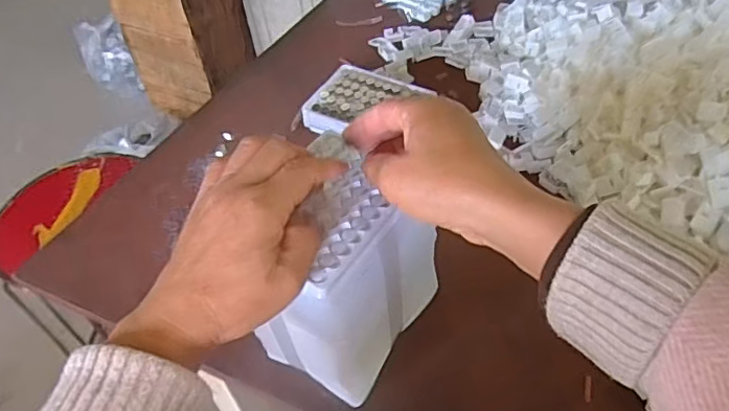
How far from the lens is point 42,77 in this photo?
2200 mm

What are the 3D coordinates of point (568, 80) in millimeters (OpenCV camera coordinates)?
(224, -138, 618)

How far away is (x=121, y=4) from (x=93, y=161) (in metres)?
0.500

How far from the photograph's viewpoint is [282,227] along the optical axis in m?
0.339

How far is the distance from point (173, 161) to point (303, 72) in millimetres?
208

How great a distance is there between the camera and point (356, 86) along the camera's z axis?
689mm

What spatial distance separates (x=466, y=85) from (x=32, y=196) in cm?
78.0

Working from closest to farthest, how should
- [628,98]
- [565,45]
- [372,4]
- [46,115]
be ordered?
[628,98] < [565,45] < [372,4] < [46,115]

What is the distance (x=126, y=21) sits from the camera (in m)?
1.462

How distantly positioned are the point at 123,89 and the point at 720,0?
1632 millimetres

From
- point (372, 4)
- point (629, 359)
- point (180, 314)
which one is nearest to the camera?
point (629, 359)

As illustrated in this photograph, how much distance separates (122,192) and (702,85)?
1.975 feet

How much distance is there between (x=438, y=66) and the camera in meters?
0.761

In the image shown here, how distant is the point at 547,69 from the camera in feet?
2.091

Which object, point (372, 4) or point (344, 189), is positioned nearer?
point (344, 189)

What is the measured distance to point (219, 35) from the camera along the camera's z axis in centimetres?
142.7

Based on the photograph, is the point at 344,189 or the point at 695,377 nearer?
the point at 695,377

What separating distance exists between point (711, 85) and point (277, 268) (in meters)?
0.463

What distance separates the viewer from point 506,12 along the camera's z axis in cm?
80.2

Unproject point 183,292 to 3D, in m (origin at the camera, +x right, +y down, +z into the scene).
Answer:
(-0.094, 0.045, 0.324)

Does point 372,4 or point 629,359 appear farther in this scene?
point 372,4

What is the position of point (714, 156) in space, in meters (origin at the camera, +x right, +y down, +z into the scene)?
(0.309, -0.043, 0.485)

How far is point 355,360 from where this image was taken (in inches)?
16.88
